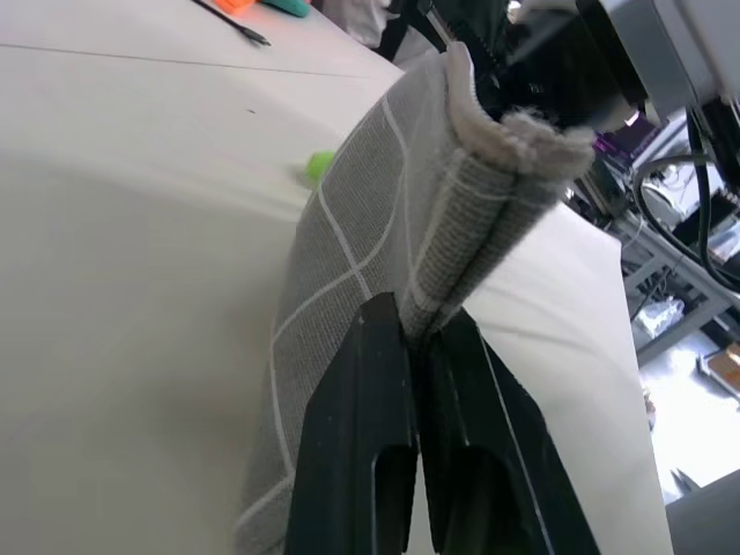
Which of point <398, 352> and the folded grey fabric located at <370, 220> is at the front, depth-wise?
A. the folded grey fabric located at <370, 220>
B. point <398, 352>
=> B
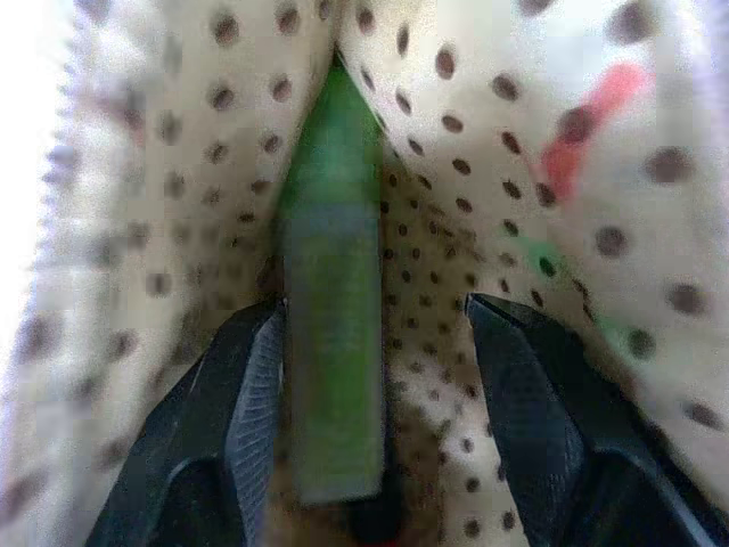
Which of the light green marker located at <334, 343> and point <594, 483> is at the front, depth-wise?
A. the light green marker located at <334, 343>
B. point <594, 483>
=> B
